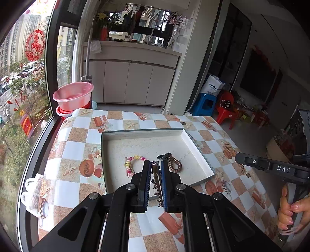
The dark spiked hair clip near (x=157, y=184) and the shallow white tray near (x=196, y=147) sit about 0.302m from each other.
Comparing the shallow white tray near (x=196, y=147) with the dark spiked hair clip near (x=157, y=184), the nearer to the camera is the dark spiked hair clip.
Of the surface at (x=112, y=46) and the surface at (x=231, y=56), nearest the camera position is the surface at (x=112, y=46).
